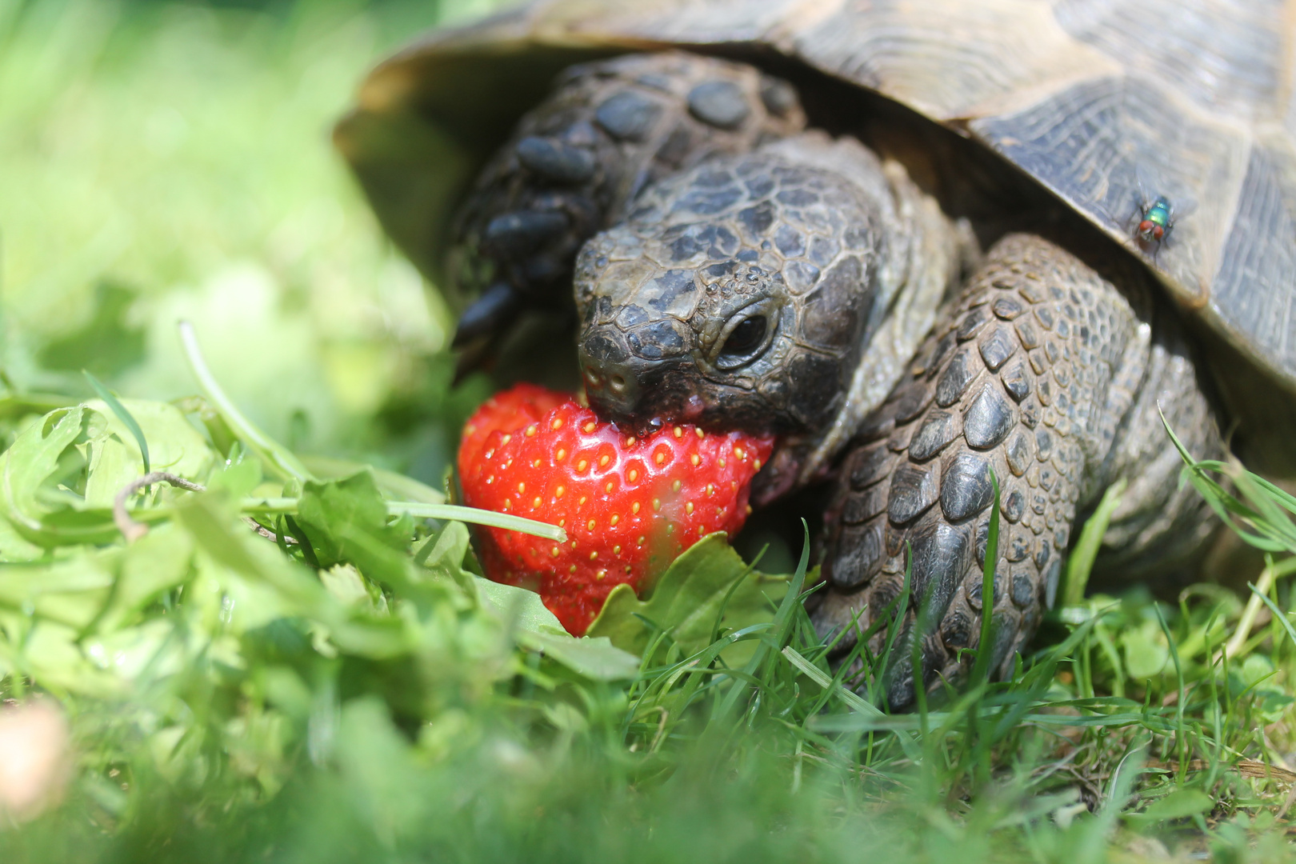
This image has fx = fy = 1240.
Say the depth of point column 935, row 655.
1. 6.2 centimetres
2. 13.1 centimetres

2

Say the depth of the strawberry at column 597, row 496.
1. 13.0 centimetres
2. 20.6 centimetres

1

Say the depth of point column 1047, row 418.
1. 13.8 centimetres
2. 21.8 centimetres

1

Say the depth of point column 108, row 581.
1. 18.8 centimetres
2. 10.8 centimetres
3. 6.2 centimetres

2

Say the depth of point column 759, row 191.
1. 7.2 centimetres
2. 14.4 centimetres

2

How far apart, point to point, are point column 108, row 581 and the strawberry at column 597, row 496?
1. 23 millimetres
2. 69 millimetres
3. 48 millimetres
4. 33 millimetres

3

